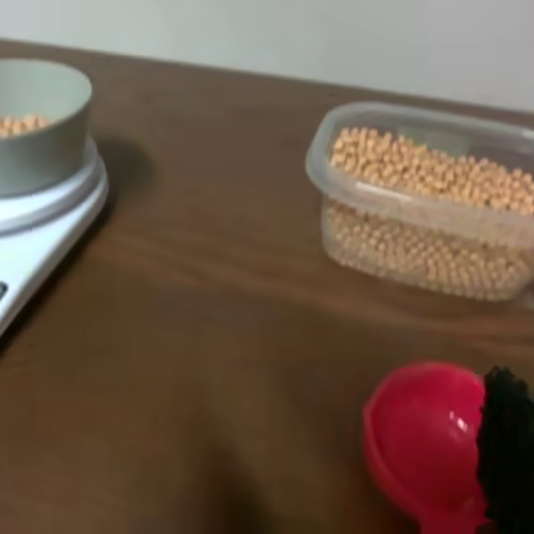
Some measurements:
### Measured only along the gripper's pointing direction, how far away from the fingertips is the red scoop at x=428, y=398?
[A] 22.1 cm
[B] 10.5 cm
[B] 10.5 cm

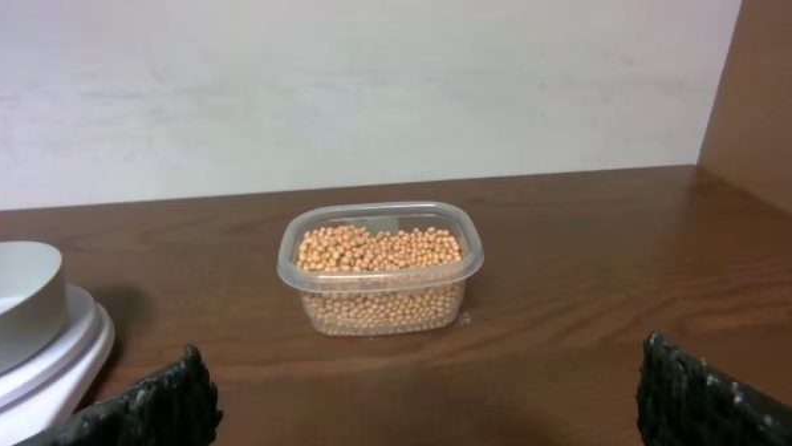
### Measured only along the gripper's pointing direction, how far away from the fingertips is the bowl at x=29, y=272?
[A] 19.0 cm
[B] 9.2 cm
[A] 19.0 cm

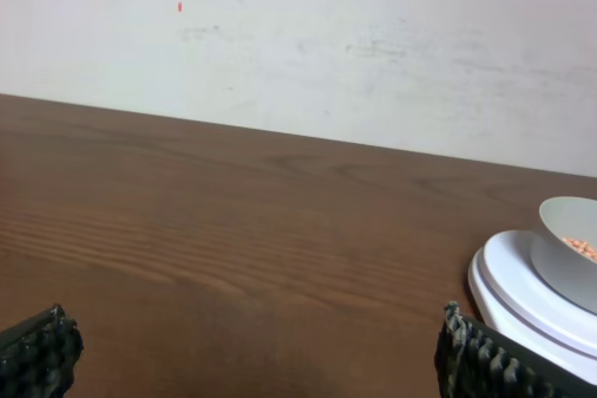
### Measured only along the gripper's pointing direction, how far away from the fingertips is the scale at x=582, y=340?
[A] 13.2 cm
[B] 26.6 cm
[A] 13.2 cm

